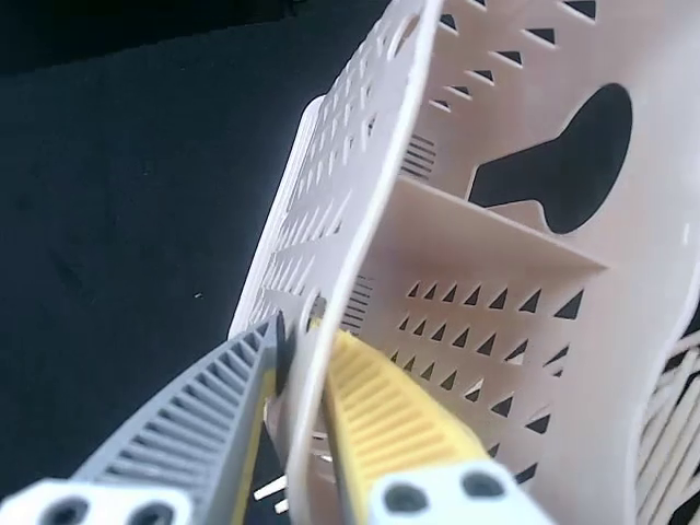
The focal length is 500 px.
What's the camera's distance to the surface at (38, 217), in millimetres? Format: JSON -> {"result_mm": 323}
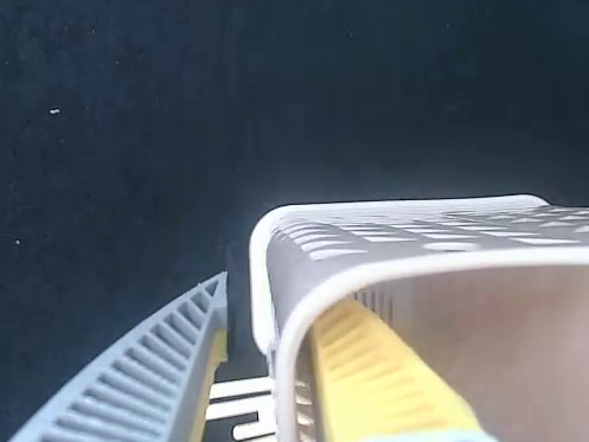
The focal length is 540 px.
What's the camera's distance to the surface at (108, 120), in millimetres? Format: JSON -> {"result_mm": 237}
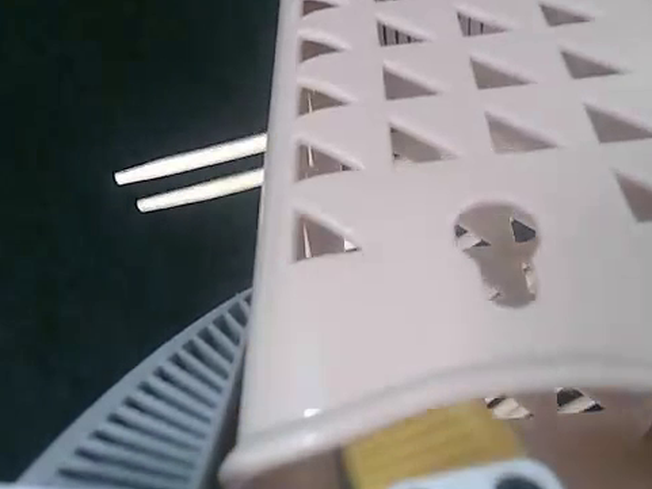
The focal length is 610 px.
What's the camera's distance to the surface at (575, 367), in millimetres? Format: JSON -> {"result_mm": 81}
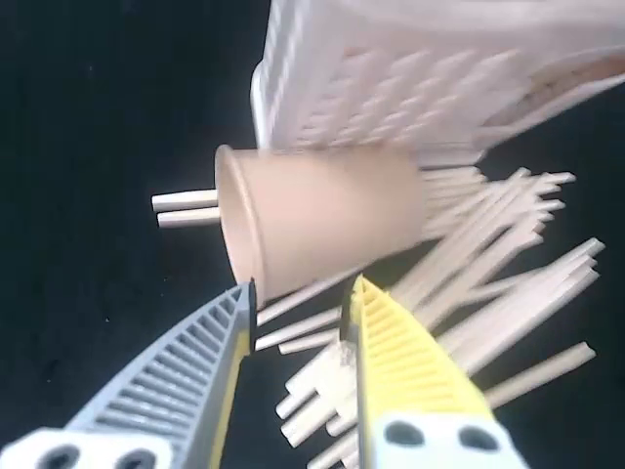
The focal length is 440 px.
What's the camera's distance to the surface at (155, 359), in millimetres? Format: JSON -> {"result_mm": 97}
